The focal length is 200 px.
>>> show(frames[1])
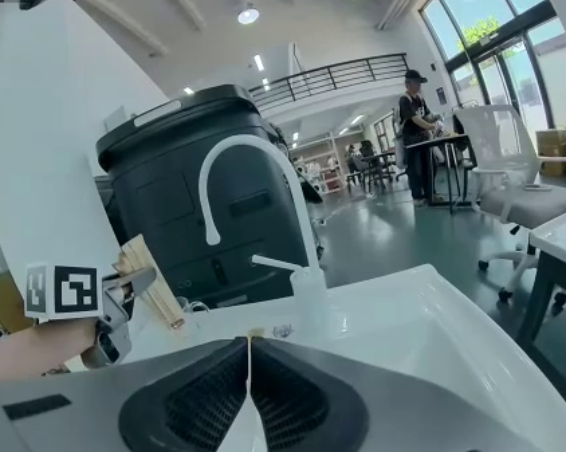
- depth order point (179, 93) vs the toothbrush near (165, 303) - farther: Point (179, 93).
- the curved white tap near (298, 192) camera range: 29 cm.
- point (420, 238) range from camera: 166 cm.
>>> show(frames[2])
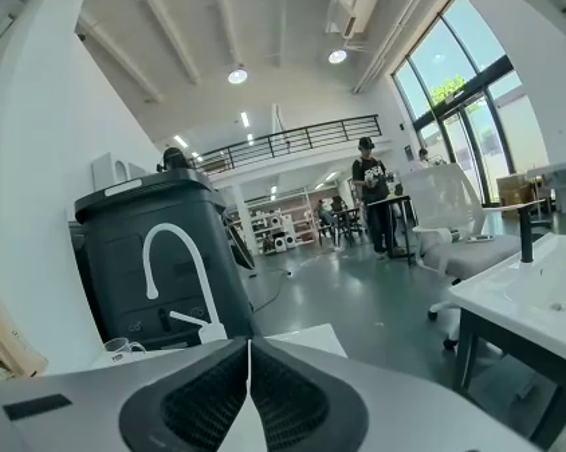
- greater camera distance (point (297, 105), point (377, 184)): Point (297, 105).
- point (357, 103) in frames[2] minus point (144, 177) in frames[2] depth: 510 cm.
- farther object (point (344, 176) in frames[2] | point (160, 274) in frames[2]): Point (344, 176) in frames[2].
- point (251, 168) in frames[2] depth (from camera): 535 cm.
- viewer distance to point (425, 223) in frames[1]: 190 cm.
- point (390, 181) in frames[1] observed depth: 420 cm.
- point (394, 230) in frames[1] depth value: 199 cm.
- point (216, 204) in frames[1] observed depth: 53 cm.
